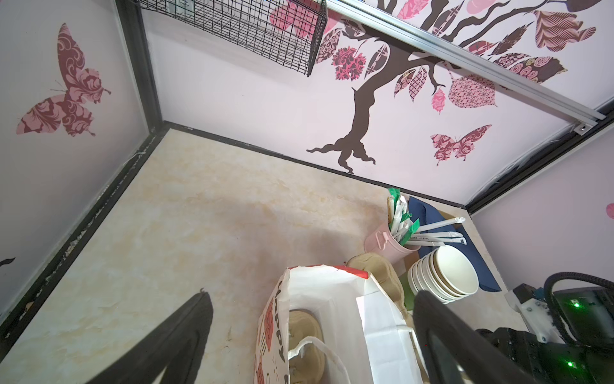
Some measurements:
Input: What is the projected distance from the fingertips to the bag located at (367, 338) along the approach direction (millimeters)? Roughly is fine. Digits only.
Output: 84
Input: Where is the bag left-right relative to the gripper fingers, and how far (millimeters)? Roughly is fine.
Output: 68 to the right
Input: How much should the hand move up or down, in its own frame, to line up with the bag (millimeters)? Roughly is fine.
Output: 173 down
